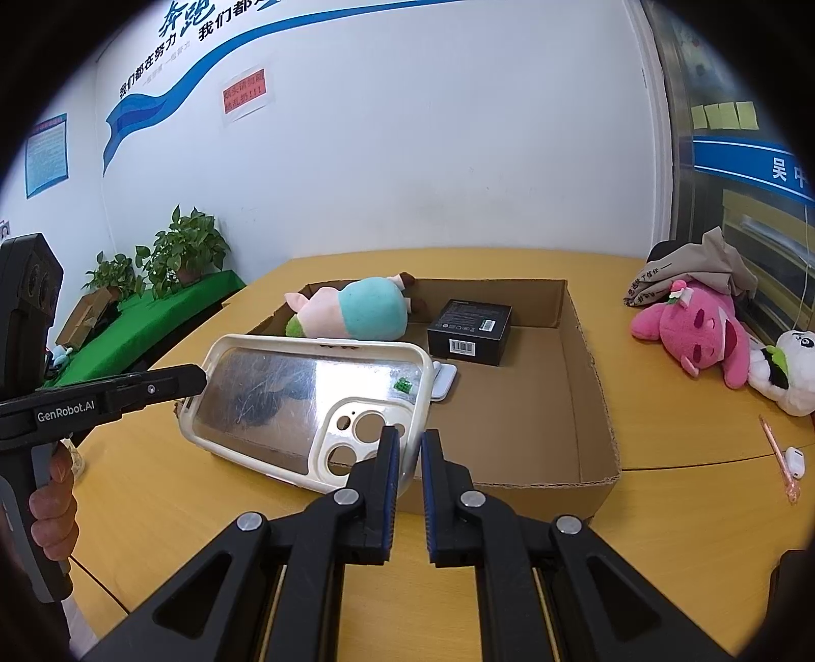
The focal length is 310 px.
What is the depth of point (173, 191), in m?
1.054
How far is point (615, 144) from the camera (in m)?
0.626
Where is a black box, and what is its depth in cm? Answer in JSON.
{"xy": [468, 329], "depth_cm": 41.0}
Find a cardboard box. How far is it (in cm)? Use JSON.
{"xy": [527, 423], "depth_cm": 32.1}
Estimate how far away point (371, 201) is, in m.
0.942
